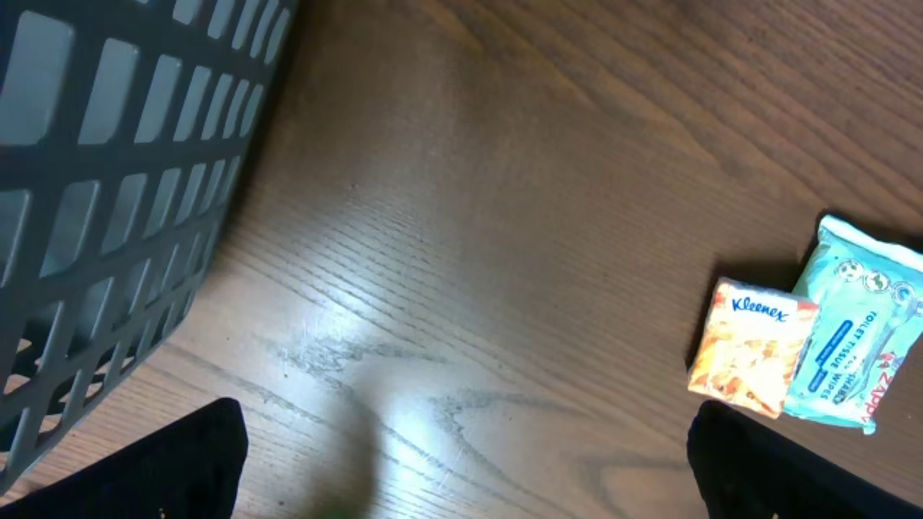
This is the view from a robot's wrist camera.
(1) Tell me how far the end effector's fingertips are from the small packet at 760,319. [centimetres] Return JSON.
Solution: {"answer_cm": 25.8}
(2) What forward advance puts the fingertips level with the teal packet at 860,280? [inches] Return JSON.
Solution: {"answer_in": 7.0}
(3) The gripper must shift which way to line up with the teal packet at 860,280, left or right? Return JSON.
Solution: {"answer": "right"}
